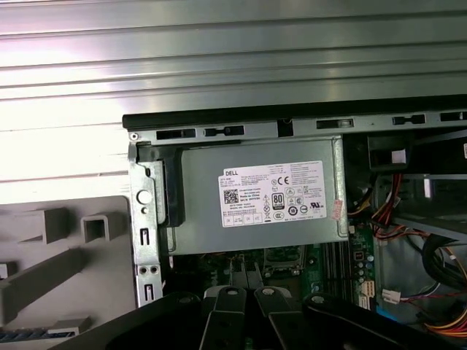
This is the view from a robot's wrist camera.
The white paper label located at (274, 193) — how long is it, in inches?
3.1 inches

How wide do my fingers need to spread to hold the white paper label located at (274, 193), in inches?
1.7 inches

